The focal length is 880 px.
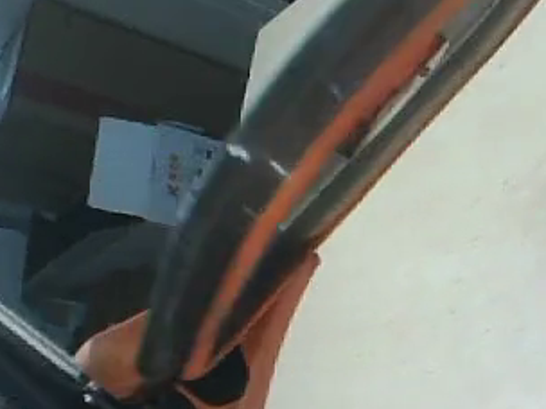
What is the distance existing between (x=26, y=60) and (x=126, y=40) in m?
0.217

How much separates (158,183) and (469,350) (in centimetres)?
122.3

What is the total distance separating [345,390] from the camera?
67.9 cm

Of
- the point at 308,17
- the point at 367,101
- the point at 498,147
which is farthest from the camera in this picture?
the point at 308,17

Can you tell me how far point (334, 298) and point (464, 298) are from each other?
177 mm

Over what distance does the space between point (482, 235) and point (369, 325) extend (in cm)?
13.5

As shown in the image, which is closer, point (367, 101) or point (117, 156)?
point (367, 101)

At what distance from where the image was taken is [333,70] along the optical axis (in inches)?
7.29

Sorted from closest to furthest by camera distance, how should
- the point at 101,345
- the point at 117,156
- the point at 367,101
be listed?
the point at 367,101
the point at 101,345
the point at 117,156

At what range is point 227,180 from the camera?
0.200m

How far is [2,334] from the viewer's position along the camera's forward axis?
291mm

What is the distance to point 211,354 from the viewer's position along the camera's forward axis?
0.251 m

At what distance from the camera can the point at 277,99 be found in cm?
19.1

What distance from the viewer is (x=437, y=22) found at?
190 millimetres

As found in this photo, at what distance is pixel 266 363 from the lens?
0.944ft

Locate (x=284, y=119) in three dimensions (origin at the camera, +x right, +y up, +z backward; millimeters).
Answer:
(3, 18, -190)

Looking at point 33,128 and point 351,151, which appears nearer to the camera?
point 351,151

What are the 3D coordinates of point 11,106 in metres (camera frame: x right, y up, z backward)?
(-0.529, 0.198, -1.891)

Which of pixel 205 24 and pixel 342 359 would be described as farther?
pixel 205 24

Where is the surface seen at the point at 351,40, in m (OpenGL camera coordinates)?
(0.016, 0.034, -0.183)

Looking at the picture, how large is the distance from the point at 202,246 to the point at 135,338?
0.258 feet

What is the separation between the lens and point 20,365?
0.287 meters

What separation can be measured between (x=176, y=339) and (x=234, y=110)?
5.944 ft
